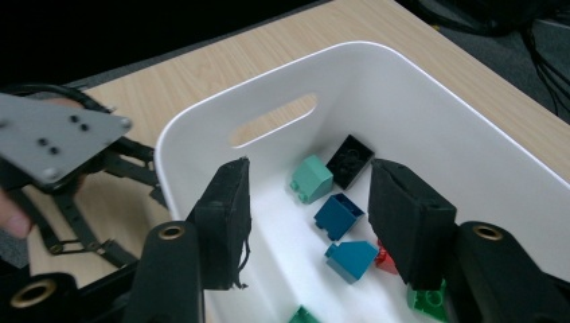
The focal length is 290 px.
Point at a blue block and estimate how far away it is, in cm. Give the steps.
Pixel: (339, 213)
Edge pixels: (324, 228), (352, 200)
Size in the image = sqrt((352 - 324)**2 + (228 - 200)**2) = 40 px
Real size ~ 3.7 cm
Depth = focal length * real size / size in the image = 290 * 3.7 / 40 = 26.8 cm
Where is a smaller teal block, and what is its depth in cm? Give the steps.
Pixel: (311, 182)
Edge pixels: (300, 165), (322, 196)
Size in the image = sqrt((322 - 300)**2 + (196 - 165)**2) = 38 px
Real size ~ 3.9 cm
Depth = focal length * real size / size in the image = 290 * 3.9 / 38 = 29.8 cm
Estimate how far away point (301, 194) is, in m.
0.296
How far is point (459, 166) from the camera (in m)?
0.208
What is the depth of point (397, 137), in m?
0.249
